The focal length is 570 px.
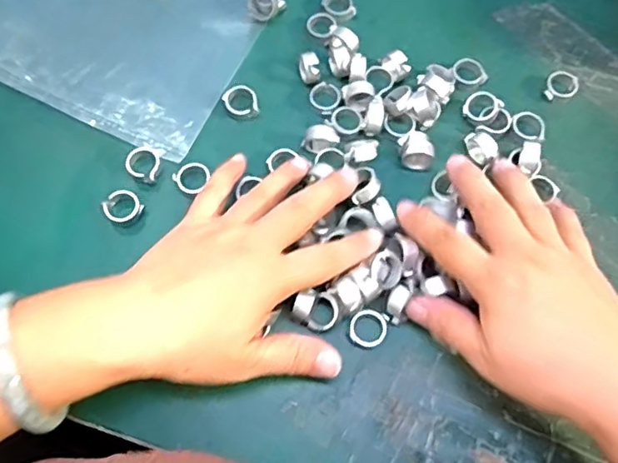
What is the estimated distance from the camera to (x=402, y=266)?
0.327 meters

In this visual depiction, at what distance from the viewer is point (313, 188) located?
32.7 cm

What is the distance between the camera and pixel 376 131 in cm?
36.9

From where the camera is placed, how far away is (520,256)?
296mm

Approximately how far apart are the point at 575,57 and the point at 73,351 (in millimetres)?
374

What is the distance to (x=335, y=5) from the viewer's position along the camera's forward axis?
0.409 m

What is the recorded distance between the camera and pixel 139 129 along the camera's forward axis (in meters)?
0.374

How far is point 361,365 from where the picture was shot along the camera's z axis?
32.7 cm

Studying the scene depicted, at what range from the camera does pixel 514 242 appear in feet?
0.995

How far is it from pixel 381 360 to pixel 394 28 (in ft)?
0.779

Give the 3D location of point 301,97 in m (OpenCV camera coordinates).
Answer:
(-0.005, -0.093, 0.395)

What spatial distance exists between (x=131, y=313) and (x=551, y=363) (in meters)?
0.199

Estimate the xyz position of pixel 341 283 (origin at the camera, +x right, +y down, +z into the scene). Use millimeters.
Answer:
(18, 29, 319)

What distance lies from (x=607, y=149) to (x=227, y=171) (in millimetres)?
248

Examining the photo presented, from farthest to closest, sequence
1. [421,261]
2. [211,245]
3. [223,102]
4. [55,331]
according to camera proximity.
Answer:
[223,102] > [421,261] > [211,245] > [55,331]

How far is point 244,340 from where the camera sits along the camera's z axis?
0.289 metres

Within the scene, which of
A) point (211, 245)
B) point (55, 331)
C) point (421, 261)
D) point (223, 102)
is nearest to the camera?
point (55, 331)

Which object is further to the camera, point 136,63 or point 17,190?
point 136,63

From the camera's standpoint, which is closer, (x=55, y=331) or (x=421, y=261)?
(x=55, y=331)

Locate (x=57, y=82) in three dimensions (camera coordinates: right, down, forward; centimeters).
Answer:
(-17.0, -10.1, 38.6)

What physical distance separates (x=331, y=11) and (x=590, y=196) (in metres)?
0.216

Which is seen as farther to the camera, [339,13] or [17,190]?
[339,13]

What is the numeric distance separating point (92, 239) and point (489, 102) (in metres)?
0.268
